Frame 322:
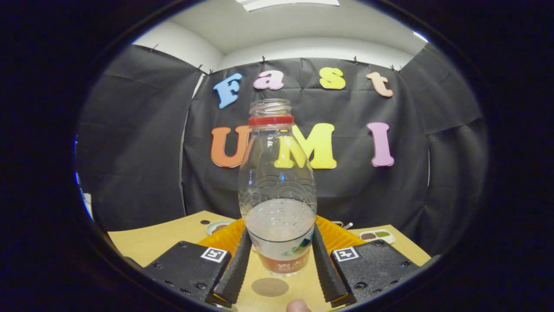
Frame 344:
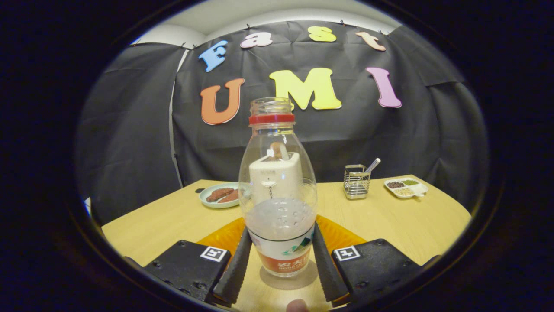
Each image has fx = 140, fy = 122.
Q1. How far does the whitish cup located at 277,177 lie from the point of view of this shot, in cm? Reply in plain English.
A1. Close to 9.0 centimetres.

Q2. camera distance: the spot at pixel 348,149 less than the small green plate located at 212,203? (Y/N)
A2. N

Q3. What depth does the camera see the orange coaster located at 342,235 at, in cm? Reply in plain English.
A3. It's 9.2 centimetres away.

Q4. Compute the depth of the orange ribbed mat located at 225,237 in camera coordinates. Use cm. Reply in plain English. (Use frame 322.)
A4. Somewhere near 9.3 centimetres.

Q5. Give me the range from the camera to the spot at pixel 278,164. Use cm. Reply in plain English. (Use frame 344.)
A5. 9.0 centimetres, roughly.

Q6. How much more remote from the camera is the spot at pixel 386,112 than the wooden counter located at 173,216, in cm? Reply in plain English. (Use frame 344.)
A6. My estimate is 21.1 centimetres.

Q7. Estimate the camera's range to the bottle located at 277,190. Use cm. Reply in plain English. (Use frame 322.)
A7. Looks like 9.0 centimetres.

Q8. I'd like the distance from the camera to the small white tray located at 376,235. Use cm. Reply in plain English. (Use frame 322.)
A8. Depth: 43.7 centimetres.

